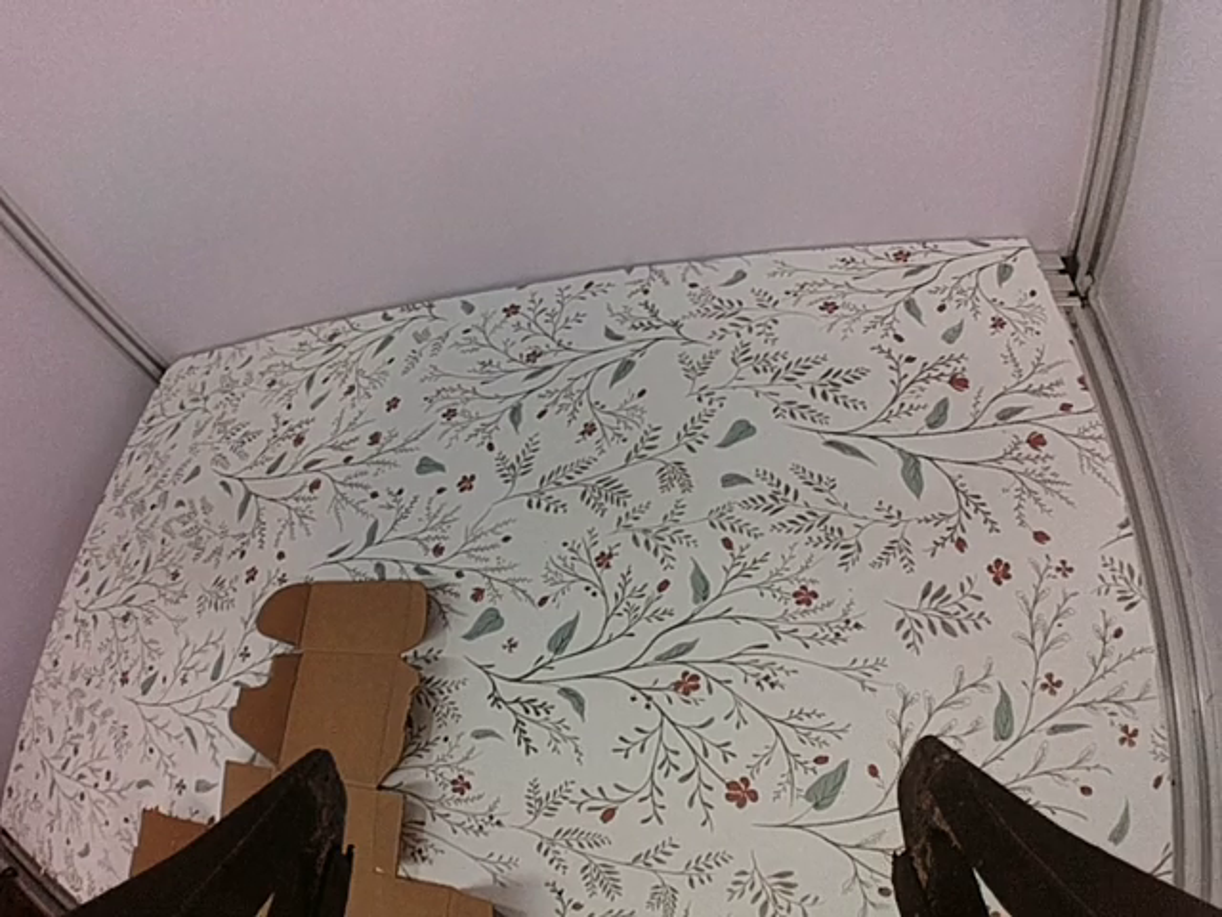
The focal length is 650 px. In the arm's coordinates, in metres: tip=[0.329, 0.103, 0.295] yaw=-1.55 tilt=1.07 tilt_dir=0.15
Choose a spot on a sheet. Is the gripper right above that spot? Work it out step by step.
Sheet: at (749, 524)
Going straight down, the gripper lands at: (741, 835)
Gap right in the picture ≈ 0.023 m
Gap up in the picture ≈ 0.199 m
Picture right, in the arm's axes = (cos(yaw), sin(yaw)) = (cos(-1.55), sin(-1.55)) = (0.021, -1.000)
Picture up, in the arm's axes = (-sin(yaw), cos(yaw)) = (1.000, 0.021)
Move = gap right * picture right + gap up * picture up = 0.023 * (0.021, -1.000) + 0.199 * (1.000, 0.021) = (0.199, -0.019) m
New position = tip + move = (0.329, 0.103) + (0.199, -0.019) = (0.528, 0.084) m
Length of the move = sqrt(0.199^2 + (-0.019)^2) = 0.200 m
Lined up (within 0.02 m)? 0.200 >= 0.02, so no
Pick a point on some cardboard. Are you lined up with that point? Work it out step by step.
Cardboard: at (337, 696)
Going straight down, the gripper lands at: (741, 835)
Gap right in the picture ≈ -0.290 m
Gap up in the picture ≈ 0.099 m
Picture right, in the arm's axes = (cos(yaw), sin(yaw)) = (cos(-1.55), sin(-1.55)) = (0.021, -1.000)
Picture up, in the arm's axes = (-sin(yaw), cos(yaw)) = (1.000, 0.021)
Move = gap right * picture right + gap up * picture up = -0.290 * (0.021, -1.000) + 0.099 * (1.000, 0.021) = (0.093, 0.292) m
New position = tip + move = (0.329, 0.103) + (0.093, 0.292) = (0.422, 0.395) m
Length of the move = sqrt(0.093^2 + 0.292^2) = 0.306 m
Lined up (within 0.02 m)? 0.306 >= 0.02, so no
